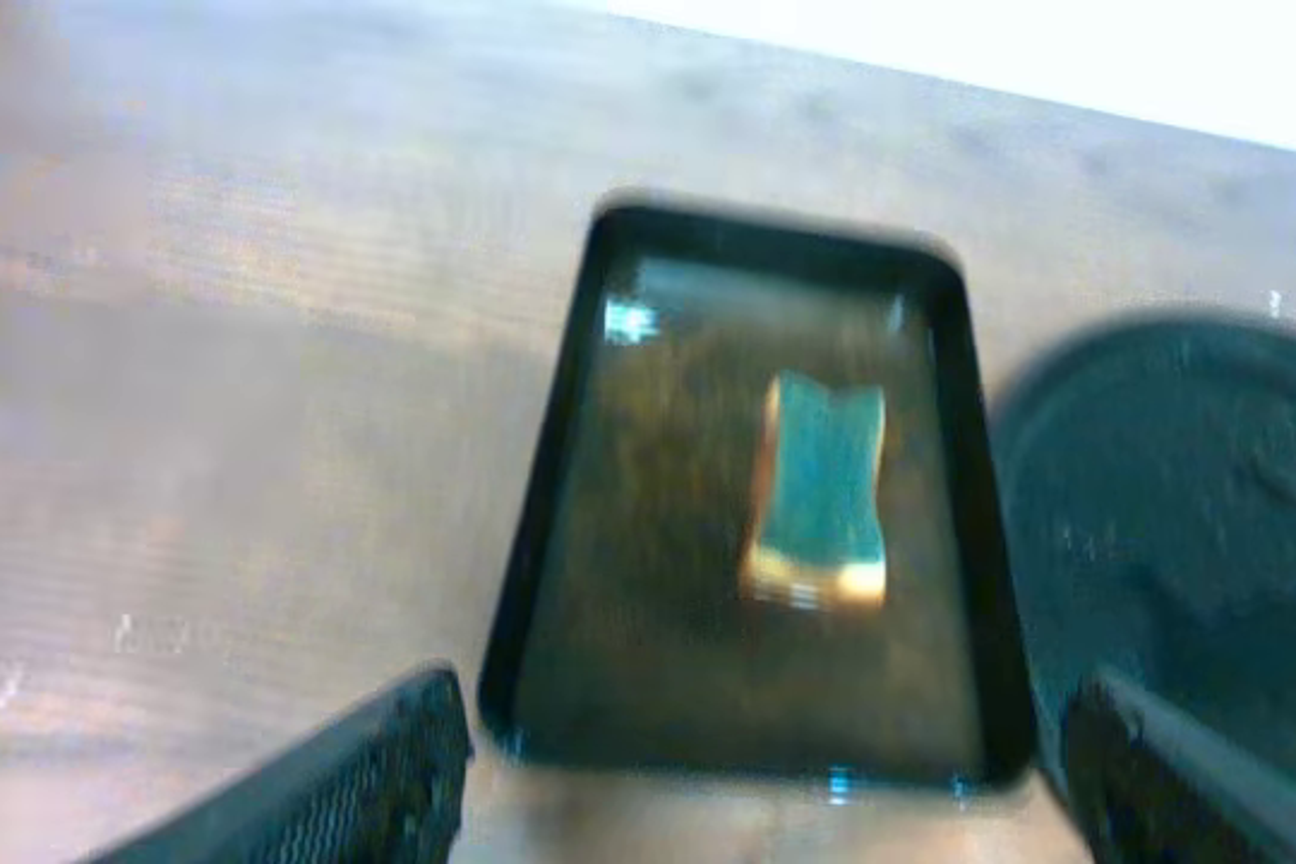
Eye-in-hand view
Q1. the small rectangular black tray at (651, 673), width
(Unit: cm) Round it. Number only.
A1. 19

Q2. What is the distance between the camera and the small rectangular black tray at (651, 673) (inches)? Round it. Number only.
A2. 11

